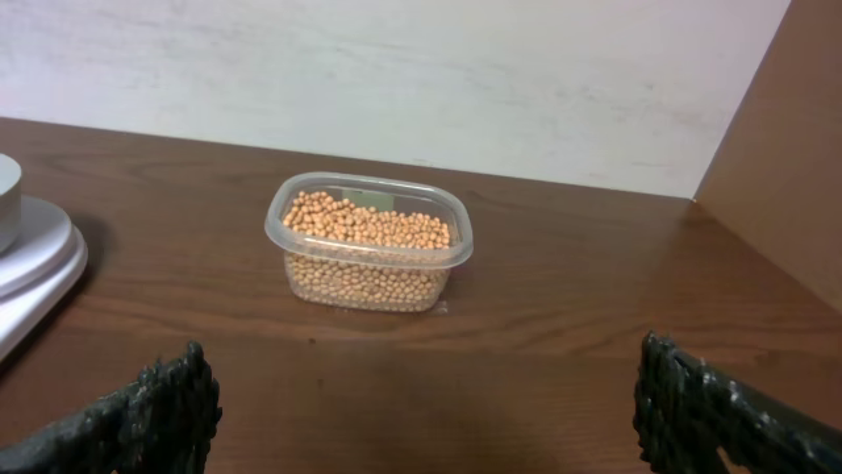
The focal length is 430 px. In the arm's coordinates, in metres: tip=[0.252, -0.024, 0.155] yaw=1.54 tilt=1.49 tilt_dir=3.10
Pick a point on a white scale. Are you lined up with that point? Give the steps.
White scale: pixel (45, 256)
Going straight down, the gripper lands: below the image
Offset right in the image ≈ -0.244 m
Offset up in the image ≈ 0.179 m
Image right, in the arm's axes = (cos(yaw), sin(yaw)) = (cos(1.54), sin(1.54)) = (0.031, 1.000)
Image up, in the arm's axes = (-sin(yaw), cos(yaw)) = (-1.000, 0.031)
Move = offset right × image right + offset up × image up = -0.244 × (0.031, 1.000) + 0.179 × (-1.000, 0.031) = (-0.187, -0.238) m
New position = tip + move = (0.252, -0.024) + (-0.187, -0.238) = (0.065, -0.262) m
Distance to move = √((-0.187)² + (-0.238)²) = 0.303 m
Lined up (within 0.02 m)? 0.303 ≥ 0.02, so no
